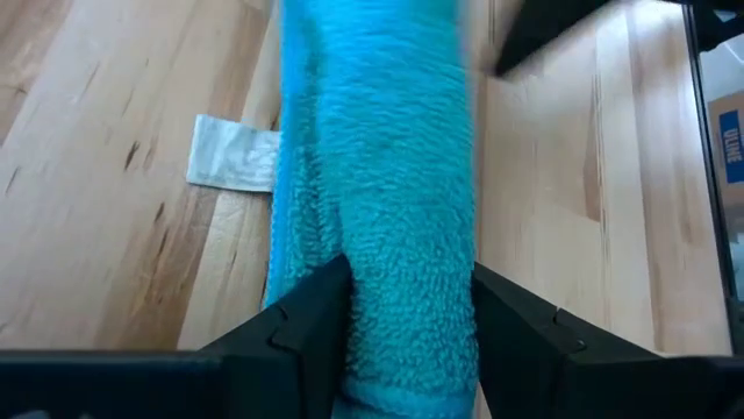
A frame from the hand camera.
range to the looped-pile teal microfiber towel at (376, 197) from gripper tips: 1.1 inches
